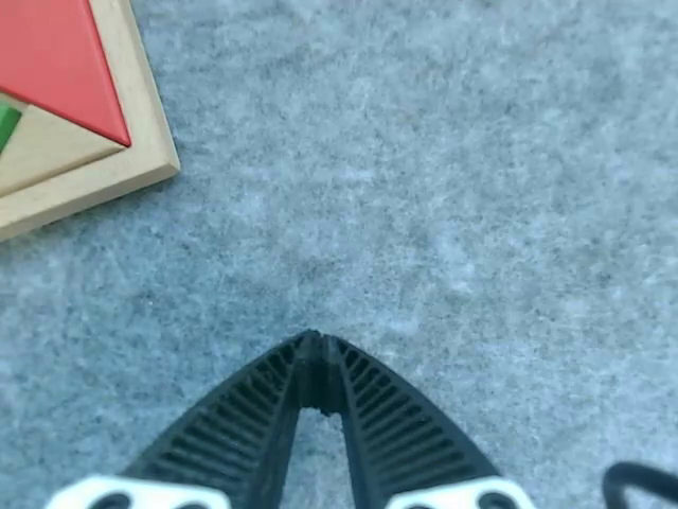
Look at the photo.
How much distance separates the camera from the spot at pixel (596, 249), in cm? 13.6 centimeters
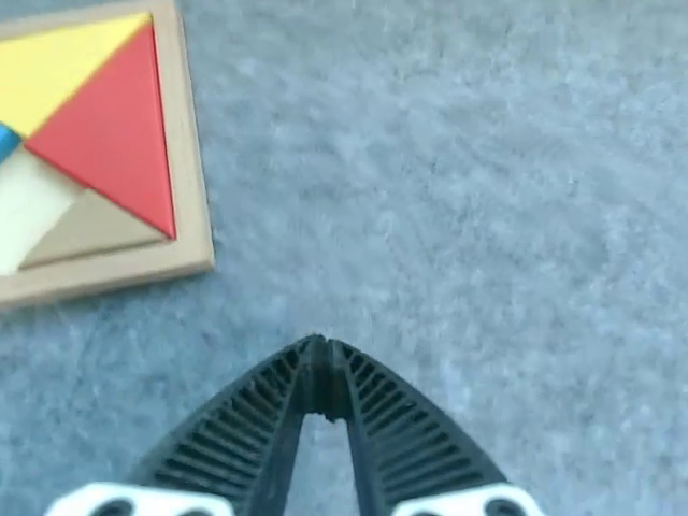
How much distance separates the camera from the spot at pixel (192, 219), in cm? 16.2 centimeters
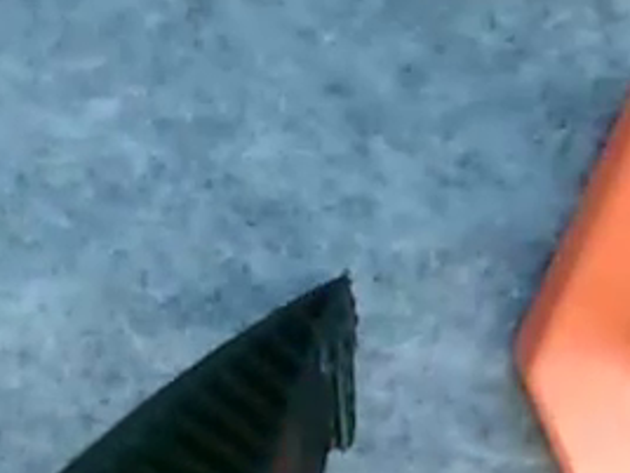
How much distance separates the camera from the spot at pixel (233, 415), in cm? 10.6 centimeters
